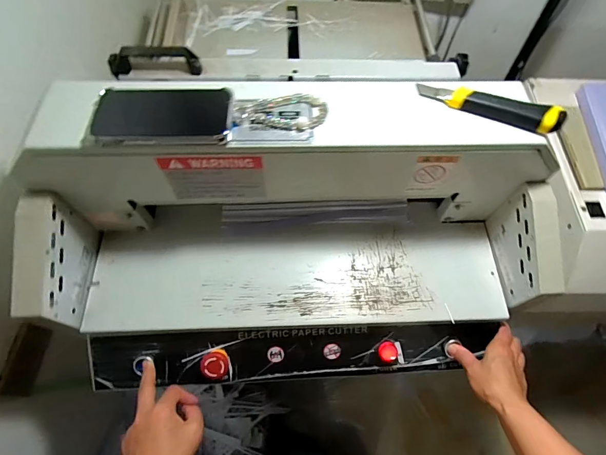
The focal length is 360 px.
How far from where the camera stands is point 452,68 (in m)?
0.653

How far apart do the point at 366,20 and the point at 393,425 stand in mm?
1259

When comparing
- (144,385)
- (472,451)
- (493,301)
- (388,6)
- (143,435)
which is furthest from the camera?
(472,451)

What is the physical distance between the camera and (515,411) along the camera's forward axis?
0.403 meters

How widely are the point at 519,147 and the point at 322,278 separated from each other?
1.019ft

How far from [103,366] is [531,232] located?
0.628 metres

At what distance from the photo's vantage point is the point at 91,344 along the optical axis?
52.3cm

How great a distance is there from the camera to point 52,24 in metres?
0.763

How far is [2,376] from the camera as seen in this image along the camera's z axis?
2.049 feet

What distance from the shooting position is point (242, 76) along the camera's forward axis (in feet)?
2.105

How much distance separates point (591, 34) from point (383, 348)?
1.289 m

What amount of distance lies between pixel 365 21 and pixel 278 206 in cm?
51.3

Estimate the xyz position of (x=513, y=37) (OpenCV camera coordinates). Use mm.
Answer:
(618, -557, 1022)

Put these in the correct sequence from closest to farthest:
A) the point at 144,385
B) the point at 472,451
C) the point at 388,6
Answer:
the point at 144,385 < the point at 388,6 < the point at 472,451

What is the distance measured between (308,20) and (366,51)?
15.3cm

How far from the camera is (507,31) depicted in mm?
1020

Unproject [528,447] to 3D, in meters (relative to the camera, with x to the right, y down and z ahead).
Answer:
(0.241, 0.234, 0.370)

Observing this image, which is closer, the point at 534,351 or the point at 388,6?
the point at 388,6

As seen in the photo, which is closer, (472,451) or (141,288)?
(141,288)

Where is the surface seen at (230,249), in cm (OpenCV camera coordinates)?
(-11.2, 3.5, 57.0)

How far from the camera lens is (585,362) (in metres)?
1.359

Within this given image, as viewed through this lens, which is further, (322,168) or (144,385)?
(322,168)

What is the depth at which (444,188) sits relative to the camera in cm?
61.5
